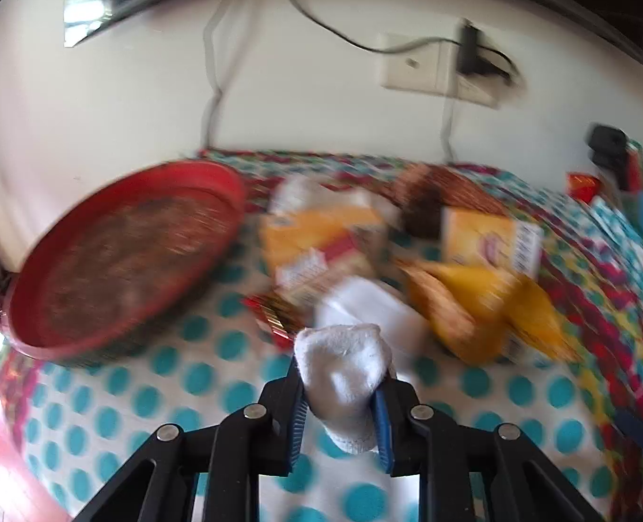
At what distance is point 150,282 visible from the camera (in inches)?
9.43

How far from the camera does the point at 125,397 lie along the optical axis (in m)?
0.155

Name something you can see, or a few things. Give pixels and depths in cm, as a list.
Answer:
- white sock [345,377]: 10.1 cm
- round red tray [120,259]: 26.9 cm
- small red wrapper [271,316]: 19.0 cm

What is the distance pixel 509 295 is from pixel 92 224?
0.497 metres

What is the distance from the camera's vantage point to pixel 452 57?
0.300 meters

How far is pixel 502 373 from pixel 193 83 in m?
0.559

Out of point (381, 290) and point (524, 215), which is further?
point (524, 215)

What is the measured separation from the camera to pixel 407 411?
0.248ft

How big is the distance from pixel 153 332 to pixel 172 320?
19mm

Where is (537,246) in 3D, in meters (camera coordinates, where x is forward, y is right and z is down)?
(0.197, 0.183, -0.015)

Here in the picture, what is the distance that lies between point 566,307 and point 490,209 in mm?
119

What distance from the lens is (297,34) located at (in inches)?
12.76

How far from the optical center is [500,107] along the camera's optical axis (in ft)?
1.099

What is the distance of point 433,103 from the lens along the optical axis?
1.183ft

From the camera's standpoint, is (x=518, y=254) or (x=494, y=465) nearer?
(x=494, y=465)

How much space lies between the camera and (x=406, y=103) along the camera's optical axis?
371 mm

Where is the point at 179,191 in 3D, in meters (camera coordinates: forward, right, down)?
(0.374, -0.204, -0.101)

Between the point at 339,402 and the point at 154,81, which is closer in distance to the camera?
the point at 339,402
